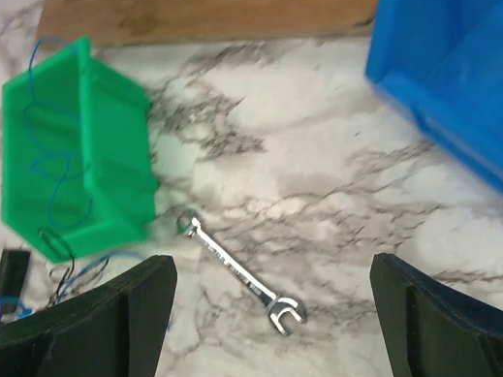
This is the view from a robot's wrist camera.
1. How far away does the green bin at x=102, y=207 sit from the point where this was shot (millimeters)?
311
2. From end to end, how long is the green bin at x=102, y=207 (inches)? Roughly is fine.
8
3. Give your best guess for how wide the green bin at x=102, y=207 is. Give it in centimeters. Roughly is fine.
13
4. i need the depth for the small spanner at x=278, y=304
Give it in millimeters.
300
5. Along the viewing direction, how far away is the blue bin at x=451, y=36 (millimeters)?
254
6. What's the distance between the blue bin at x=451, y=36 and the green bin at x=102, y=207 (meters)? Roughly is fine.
0.29
